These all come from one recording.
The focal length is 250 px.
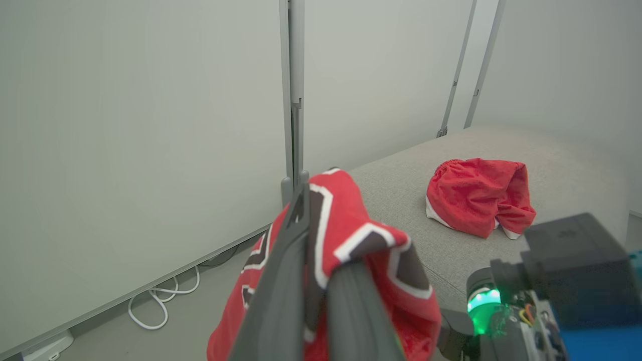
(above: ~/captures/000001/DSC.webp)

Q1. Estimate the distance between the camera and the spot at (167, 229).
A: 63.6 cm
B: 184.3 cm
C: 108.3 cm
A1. A

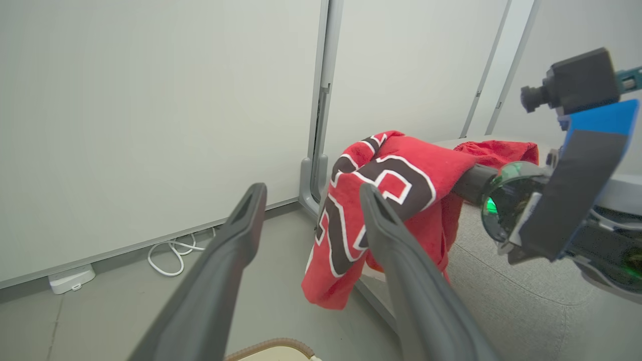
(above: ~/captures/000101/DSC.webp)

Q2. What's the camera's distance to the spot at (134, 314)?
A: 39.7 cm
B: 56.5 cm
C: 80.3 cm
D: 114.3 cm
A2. B

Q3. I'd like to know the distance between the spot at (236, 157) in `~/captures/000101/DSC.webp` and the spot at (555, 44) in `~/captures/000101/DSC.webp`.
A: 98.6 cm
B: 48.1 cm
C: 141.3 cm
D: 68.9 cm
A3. C

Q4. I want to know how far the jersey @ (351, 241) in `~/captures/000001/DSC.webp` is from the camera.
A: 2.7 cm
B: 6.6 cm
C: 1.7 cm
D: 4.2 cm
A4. B

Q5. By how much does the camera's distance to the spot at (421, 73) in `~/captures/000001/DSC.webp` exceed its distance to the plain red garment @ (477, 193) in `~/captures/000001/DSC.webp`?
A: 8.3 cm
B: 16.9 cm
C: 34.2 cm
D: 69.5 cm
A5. D

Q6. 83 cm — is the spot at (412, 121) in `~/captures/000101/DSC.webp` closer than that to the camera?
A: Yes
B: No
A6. B

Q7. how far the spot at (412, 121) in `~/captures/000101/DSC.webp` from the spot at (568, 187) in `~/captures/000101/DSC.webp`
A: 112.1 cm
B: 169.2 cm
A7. A

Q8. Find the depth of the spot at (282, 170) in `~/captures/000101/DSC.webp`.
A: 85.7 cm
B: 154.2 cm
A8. A

